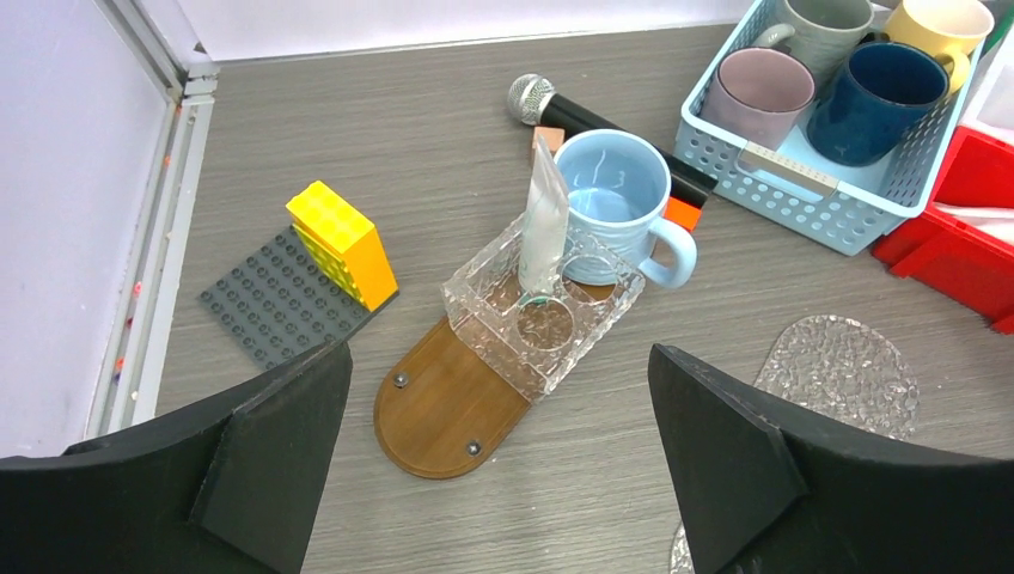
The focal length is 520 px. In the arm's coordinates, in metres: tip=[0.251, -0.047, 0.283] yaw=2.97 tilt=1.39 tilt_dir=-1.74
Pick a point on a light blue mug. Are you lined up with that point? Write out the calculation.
Light blue mug: at (614, 168)
Going straight down, the gripper lands at: (503, 491)
Offset right in the image ≈ 0.092 m
Offset up in the image ≈ 0.246 m
Image right, in the arm's axes = (cos(yaw), sin(yaw)) = (cos(2.97), sin(2.97)) = (-0.985, 0.171)
Image up, in the arm's axes = (-sin(yaw), cos(yaw)) = (-0.171, -0.985)
Move = offset right × image right + offset up × image up = 0.092 × (-0.985, 0.171) + 0.246 × (-0.171, -0.985) = (-0.133, -0.227) m
Target = tip + move = (0.251, -0.047) + (-0.133, -0.227) = (0.118, -0.274) m
Length of the move = √((-0.133)² + (-0.227)²) = 0.263 m
Lined up (within 0.02 m)? 0.263 ≥ 0.02, so no
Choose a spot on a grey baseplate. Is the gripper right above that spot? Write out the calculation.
Grey baseplate: at (283, 310)
Going straight down, the gripper lands at: (503, 491)
Offset right in the image ≈ -0.192 m
Offset up in the image ≈ 0.146 m
Image right, in the arm's axes = (cos(yaw), sin(yaw)) = (cos(2.97), sin(2.97)) = (-0.985, 0.171)
Image up, in the arm's axes = (-sin(yaw), cos(yaw)) = (-0.171, -0.985)
Move = offset right × image right + offset up × image up = -0.192 × (-0.985, 0.171) + 0.146 × (-0.171, -0.985) = (0.164, -0.177) m
Target = tip + move = (0.251, -0.047) + (0.164, -0.177) = (0.415, -0.224) m
Length of the move = √(0.164² + (-0.177)²) = 0.241 m
Lined up (within 0.02 m)? 0.241 ≥ 0.02, so no
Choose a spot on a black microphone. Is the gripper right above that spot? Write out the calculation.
Black microphone: at (539, 108)
Going straight down, the gripper lands at: (503, 491)
Offset right in the image ≈ 0.035 m
Offset up in the image ≈ 0.359 m
Image right, in the arm's axes = (cos(yaw), sin(yaw)) = (cos(2.97), sin(2.97)) = (-0.985, 0.171)
Image up, in the arm's axes = (-sin(yaw), cos(yaw)) = (-0.171, -0.985)
Move = offset right × image right + offset up × image up = 0.035 × (-0.985, 0.171) + 0.359 × (-0.171, -0.985) = (-0.096, -0.348) m
Target = tip + move = (0.251, -0.047) + (-0.096, -0.348) = (0.155, -0.395) m
Length of the move = √((-0.096)² + (-0.348)²) = 0.361 m
Lined up (within 0.02 m)? 0.361 ≥ 0.02, so no
